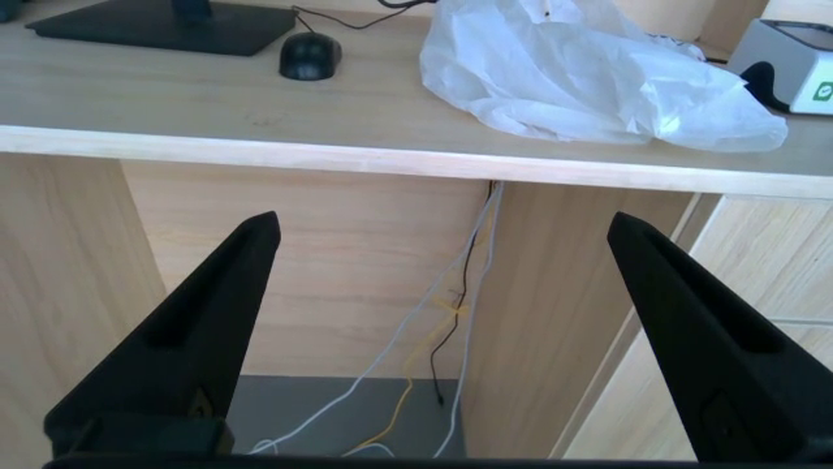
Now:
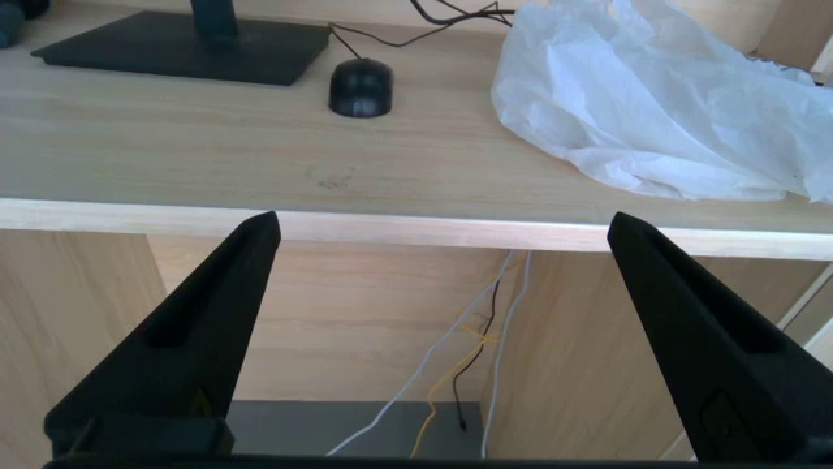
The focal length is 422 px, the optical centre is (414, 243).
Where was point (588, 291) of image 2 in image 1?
[536, 256]
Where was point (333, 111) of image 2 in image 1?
[283, 75]
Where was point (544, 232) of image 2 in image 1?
[431, 159]
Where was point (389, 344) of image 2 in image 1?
[367, 319]
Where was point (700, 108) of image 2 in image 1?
[560, 62]
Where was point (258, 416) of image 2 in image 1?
[243, 388]
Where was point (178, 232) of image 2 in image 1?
[138, 156]
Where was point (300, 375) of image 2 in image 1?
[283, 350]
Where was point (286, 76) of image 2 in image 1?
[248, 47]
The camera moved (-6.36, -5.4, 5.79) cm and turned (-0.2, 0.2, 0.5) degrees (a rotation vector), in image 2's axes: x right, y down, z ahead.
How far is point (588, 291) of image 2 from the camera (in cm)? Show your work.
Same point in image 1: (536, 256)
Lens distortion: small
With the camera's turn undone = (536, 256) rotated by (0.2, -0.2, -0.5) degrees = (534, 253)
Disparity in x = 534 − 588 = -54 px
Pixels from centre = 534 − 414 = 120 px
Depth = (focal length × move right − pixels from centre × move ahead) / disparity = (422 × (-6.36) − 120 × 5.79) / (-54) = (-2683.92 − 694.8) / (-54) = -3378.72 / (-54) = 62.6 cm
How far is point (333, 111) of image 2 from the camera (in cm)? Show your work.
Same point in image 1: (283, 75)
Lens distortion: small
With the camera's turn undone = (283, 75) rotated by (0.2, -0.2, -0.5) degrees = (280, 74)
Disparity in x = 280 − 333 = -53 px
Pixels from centre = 280 − 414 = -134 px
Depth = (focal length × move right − pixels from centre × move ahead) / disparity = (422 × (-6.36) − (-134) × 5.79) / (-53) = (-2683.92 − (-775.86)) / (-53) = -1908.06 / (-53) = 36.0 cm
